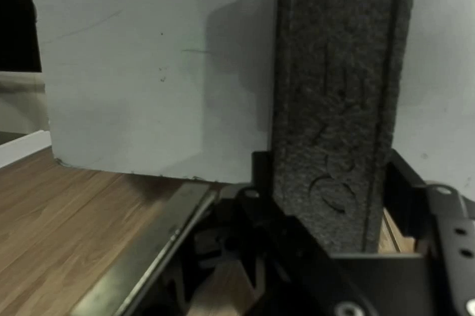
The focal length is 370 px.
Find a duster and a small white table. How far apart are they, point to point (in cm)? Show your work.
Duster: pixel (338, 81), depth ≈ 15.0 cm
Small white table: pixel (117, 106), depth ≈ 20.7 cm
Offset across the image ≈ 11.2 cm
Depth offset = 20.7 − 15.0 = 5.7 cm
Distance = √(offset across the image² + depth offset²) = √(11.2² + 5.7²) = 12.6 cm
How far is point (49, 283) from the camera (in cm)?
56.7
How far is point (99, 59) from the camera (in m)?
0.202
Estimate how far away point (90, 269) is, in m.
0.605
